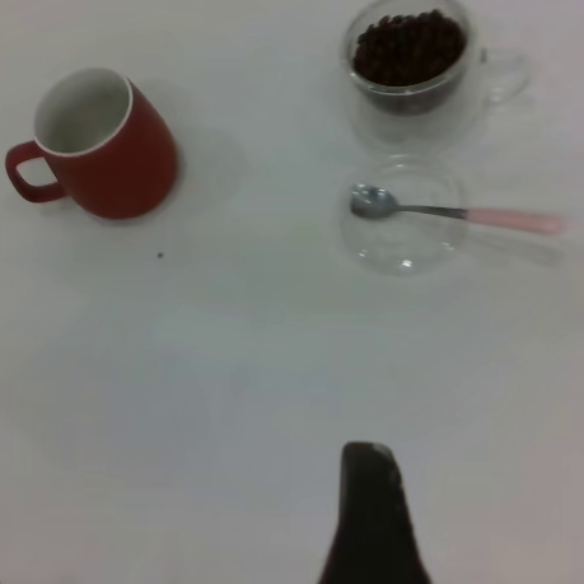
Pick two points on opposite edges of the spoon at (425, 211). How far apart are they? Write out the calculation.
Physical size ≈ 14.1 cm
Opposite edges: (351, 199), (557, 233)
Size in the image = √((557 - 351)² + (233 - 199)²) = 209 px
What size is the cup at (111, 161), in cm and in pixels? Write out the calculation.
Physical size ≈ 11.2 cm
Opposite edges: (35, 112), (165, 196)
Size in the image = √((165 - 35)² + (196 - 112)²) = 155 px
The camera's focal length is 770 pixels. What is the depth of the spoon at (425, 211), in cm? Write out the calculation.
Depth = focal length · physical size / size in the image = 770 · 14.1 / 209 = 51.9 cm
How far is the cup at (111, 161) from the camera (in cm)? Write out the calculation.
Depth = focal length · physical size / size in the image = 770 · 11.2 / 155 = 55.6 cm
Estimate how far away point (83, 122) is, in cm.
56.6
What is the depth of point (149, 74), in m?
0.66
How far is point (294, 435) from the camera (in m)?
0.49
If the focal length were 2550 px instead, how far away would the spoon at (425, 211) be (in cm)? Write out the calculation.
Depth = focal length · physical size / size in the image = 2550 · 14.1 / 209 = 172.0 cm
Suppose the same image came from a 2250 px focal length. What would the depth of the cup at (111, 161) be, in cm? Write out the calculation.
Depth = focal length · physical size / size in the image = 2250 · 11.2 / 155 = 162.6 cm
